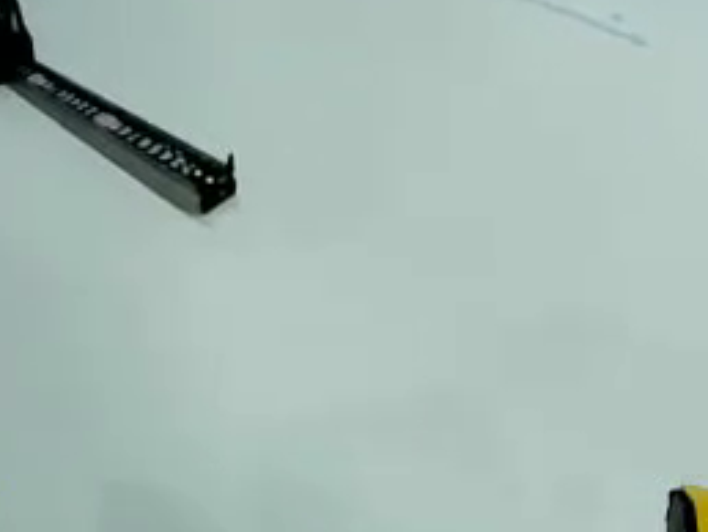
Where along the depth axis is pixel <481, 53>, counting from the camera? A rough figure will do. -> The camera is 0.39 m from pixel <481, 53>.
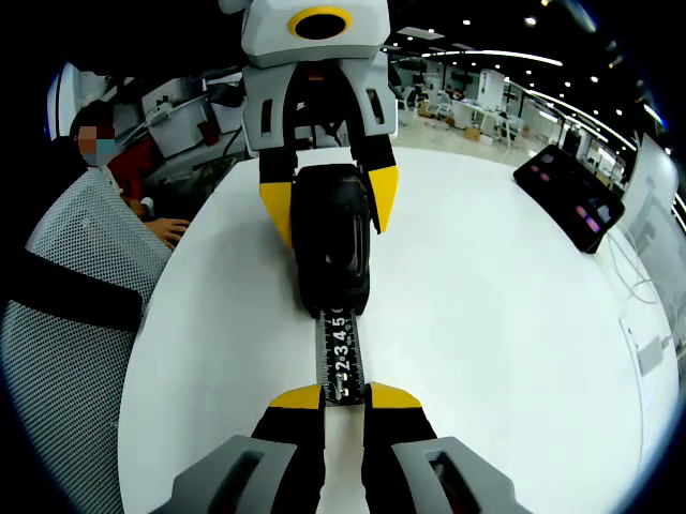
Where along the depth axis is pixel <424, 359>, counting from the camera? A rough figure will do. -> The camera is 0.13 m from pixel <424, 359>.
